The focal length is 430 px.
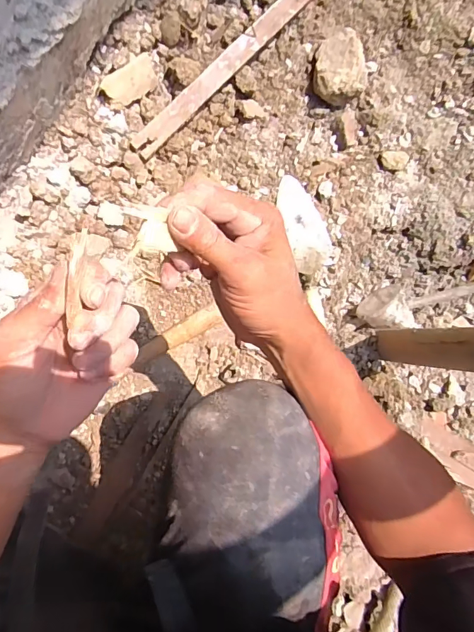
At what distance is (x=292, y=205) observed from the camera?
0.724m

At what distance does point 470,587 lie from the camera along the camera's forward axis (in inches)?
10.95

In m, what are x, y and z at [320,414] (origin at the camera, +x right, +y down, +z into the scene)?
(0.062, 0.075, 0.325)

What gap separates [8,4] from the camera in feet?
1.330

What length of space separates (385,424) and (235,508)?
12.7cm

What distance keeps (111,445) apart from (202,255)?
1.444ft

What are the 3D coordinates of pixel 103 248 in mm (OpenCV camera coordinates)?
(-192, -97, 618)

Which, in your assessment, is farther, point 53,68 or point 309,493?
point 53,68

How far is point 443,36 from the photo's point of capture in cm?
75.8

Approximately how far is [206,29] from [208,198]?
1.686ft

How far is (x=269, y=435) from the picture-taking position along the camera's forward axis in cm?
30.5

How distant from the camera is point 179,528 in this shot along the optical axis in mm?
318

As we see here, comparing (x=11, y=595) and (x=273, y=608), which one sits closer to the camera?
(x=273, y=608)

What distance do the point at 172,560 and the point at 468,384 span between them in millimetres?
736

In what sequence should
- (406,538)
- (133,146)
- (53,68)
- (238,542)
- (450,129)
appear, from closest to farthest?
(238,542)
(406,538)
(53,68)
(133,146)
(450,129)

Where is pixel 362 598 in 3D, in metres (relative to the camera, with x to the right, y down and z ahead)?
(0.203, 0.462, 0.700)

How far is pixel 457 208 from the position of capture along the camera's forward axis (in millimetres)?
808

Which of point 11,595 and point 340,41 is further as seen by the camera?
point 340,41

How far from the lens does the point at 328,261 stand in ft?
2.462

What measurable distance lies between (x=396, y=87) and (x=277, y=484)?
0.757 metres

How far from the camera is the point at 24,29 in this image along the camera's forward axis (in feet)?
1.407

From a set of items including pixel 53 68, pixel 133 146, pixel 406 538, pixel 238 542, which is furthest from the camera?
pixel 133 146

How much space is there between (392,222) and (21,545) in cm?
73.1
